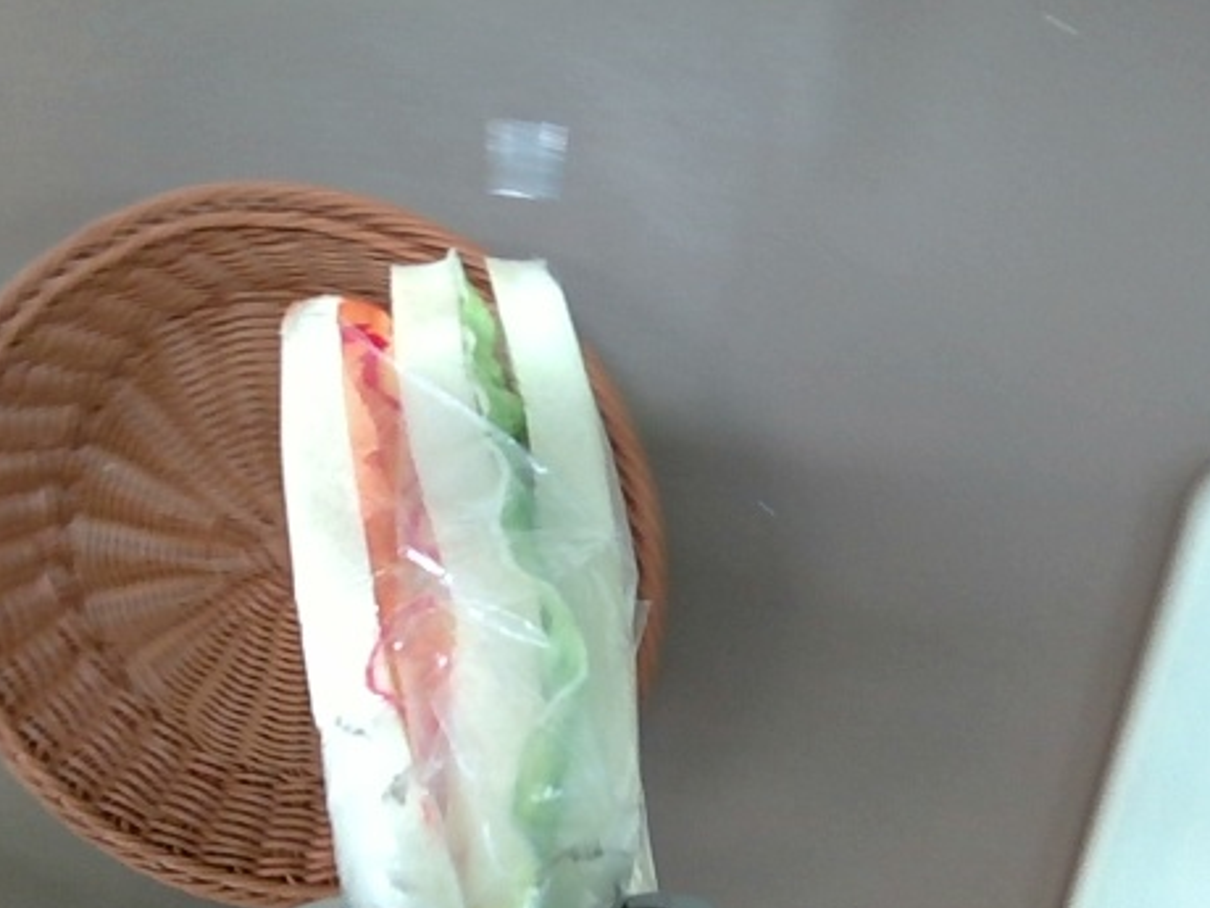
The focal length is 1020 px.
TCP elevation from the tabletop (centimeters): 28.3
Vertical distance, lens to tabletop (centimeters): 43.3
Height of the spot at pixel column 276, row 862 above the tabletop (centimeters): 4.8
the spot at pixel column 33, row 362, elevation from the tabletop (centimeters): 4.3
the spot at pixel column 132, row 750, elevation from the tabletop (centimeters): 2.7
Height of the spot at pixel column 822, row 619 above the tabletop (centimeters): 0.0
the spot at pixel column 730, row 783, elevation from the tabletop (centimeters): 0.0
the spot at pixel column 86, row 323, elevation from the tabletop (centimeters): 3.6
